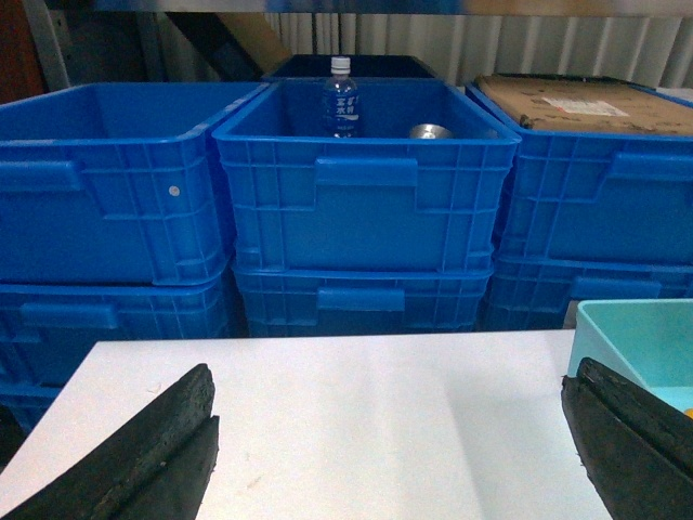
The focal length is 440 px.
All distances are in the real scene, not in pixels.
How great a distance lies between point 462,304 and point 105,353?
41.4cm

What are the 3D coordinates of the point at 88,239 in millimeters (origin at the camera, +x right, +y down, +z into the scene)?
(-282, -33, 459)

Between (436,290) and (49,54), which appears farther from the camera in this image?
(49,54)

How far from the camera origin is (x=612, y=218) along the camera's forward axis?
521 millimetres

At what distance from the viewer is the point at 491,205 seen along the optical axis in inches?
18.97

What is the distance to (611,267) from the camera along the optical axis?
546 millimetres

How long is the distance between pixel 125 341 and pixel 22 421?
0.243m

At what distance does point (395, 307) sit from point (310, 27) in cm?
153.6

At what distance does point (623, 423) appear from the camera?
0.081 meters

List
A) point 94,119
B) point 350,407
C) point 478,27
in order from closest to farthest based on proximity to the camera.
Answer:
point 350,407 < point 94,119 < point 478,27

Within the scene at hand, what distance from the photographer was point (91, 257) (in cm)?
47.1

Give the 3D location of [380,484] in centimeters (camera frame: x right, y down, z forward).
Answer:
(1.9, 17.0, 34.6)

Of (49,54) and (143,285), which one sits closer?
(143,285)

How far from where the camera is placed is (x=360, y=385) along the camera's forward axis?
439 mm

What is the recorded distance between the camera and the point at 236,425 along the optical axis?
0.396 metres

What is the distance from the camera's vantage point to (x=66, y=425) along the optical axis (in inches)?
15.61

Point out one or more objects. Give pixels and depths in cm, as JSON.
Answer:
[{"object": "white table", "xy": [357, 424], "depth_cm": 39.9}]

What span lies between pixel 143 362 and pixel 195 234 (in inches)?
5.84
